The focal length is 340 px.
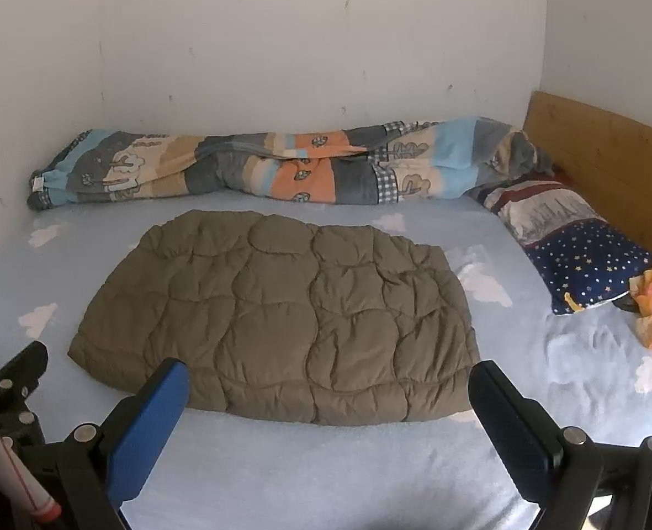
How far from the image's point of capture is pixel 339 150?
99.1 cm

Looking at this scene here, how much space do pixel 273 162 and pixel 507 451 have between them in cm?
94.6

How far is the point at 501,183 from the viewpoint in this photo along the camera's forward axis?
38.00 inches

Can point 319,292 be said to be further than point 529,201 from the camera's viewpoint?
No

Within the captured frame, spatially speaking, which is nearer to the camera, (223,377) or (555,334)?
(223,377)

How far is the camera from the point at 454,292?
460mm

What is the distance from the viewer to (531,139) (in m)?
1.23

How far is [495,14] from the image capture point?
100.5 centimetres

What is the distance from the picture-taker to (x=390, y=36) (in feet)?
3.60

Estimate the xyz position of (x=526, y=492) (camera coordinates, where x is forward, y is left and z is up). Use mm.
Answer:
(61, -51, -58)

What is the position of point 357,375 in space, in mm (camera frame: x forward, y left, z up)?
(348, -33, -118)

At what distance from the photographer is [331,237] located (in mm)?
515

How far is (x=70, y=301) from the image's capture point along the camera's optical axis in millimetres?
514

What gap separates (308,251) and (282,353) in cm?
18.2

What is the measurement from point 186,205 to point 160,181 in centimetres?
12.4

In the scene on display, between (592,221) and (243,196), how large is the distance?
3.218ft

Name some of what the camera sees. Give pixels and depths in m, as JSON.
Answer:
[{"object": "bed", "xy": [334, 477], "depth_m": 0.318}, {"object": "pillow", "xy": [588, 265], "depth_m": 0.587}, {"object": "folded brown quilt", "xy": [279, 317], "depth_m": 0.384}]

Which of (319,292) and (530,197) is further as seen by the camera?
(530,197)
